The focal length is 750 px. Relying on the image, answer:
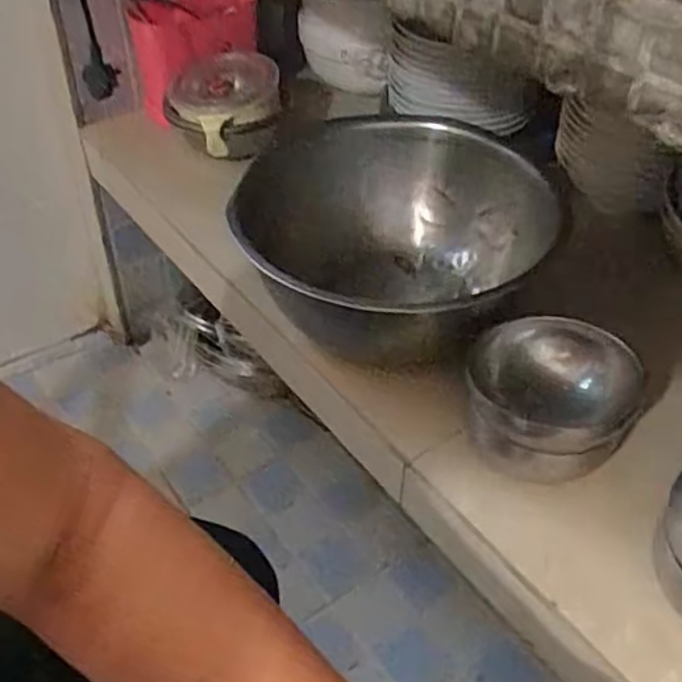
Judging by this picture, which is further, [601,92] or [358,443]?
[358,443]

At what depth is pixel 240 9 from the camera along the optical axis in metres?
1.003

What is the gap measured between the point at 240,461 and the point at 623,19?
875 millimetres

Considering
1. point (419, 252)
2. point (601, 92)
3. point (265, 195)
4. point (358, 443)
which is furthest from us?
point (265, 195)

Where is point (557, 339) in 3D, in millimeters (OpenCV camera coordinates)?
(161, -1, 562)

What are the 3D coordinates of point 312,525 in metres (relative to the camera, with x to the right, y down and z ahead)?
(-0.038, 0.246, 1.002)

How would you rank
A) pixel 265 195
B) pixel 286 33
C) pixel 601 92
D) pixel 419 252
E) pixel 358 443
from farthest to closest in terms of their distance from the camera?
1. pixel 286 33
2. pixel 265 195
3. pixel 419 252
4. pixel 358 443
5. pixel 601 92

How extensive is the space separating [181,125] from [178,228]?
146mm

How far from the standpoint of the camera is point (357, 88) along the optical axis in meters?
0.978

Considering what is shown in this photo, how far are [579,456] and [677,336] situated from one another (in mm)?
245

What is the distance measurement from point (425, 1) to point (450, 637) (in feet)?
2.377

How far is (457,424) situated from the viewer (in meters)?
0.578

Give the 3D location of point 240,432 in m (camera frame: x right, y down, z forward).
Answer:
(-0.147, 0.133, 1.097)

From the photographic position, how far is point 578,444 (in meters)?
0.499

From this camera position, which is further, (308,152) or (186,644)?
(308,152)

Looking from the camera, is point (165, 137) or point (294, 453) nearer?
point (165, 137)

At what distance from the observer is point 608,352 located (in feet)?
1.803

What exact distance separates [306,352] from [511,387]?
0.627 ft

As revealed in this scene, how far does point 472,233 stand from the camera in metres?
0.718

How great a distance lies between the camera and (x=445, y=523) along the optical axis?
576 mm

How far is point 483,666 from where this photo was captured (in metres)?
0.855

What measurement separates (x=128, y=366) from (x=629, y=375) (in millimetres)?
872

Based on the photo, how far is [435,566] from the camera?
0.919m
